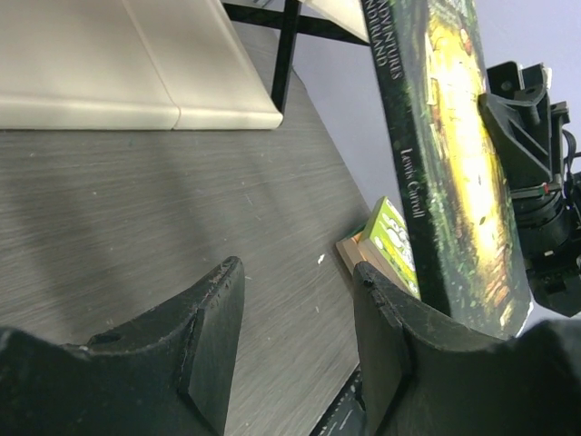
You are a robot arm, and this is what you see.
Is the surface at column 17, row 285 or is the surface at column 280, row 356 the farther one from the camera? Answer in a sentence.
In terms of distance to the camera, between the surface at column 17, row 285 and the surface at column 280, row 356 the larger belongs to the surface at column 280, row 356.

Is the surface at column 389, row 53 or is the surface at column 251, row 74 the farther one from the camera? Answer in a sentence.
In terms of distance to the camera, between the surface at column 389, row 53 and the surface at column 251, row 74 the larger belongs to the surface at column 251, row 74.

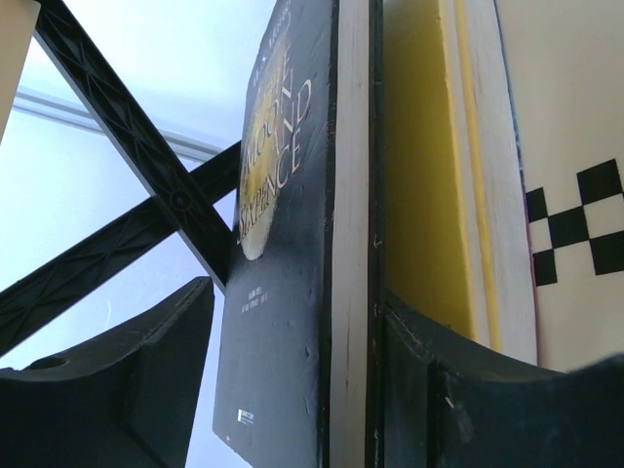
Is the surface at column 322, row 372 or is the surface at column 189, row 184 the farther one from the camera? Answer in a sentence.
In terms of distance to the camera, between the surface at column 322, row 372 and the surface at column 189, row 184 the larger belongs to the surface at column 189, row 184.

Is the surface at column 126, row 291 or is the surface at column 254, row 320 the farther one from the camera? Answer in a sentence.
In terms of distance to the camera, between the surface at column 126, row 291 and the surface at column 254, row 320 the larger belongs to the surface at column 126, row 291.

